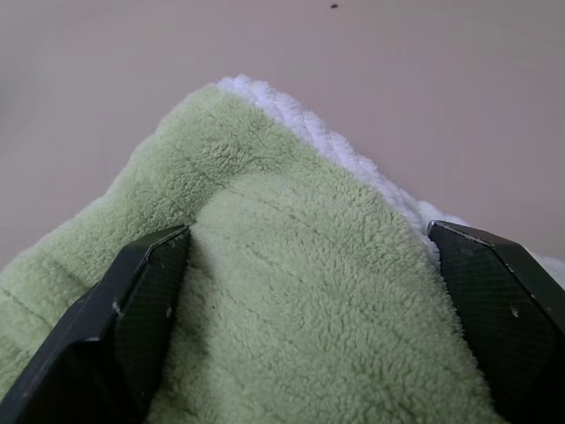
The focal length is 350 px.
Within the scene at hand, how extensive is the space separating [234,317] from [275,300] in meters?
0.010

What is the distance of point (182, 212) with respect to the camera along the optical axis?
3.91 inches

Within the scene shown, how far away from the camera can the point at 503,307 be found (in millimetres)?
66

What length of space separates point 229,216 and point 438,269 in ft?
0.181

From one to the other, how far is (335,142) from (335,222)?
0.099ft

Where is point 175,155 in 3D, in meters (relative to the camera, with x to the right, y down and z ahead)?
(-0.030, -0.016, 0.101)

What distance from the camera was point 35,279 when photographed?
0.274 ft

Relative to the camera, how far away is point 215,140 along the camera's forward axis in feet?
0.336

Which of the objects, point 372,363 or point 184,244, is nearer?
point 372,363

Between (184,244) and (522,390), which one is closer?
(522,390)

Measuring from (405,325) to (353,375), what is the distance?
0.015 m

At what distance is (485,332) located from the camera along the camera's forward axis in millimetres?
70

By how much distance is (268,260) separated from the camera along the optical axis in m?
0.084

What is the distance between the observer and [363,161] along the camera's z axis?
0.331 ft

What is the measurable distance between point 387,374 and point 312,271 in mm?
25

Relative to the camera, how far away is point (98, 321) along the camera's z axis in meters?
0.058

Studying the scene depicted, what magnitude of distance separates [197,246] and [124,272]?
2.9 cm

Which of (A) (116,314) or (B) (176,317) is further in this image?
(B) (176,317)

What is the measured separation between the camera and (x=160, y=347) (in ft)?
0.241

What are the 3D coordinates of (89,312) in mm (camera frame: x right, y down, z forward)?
(-33, 18, 60)

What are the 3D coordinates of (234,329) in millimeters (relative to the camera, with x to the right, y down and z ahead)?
(-10, 26, 77)
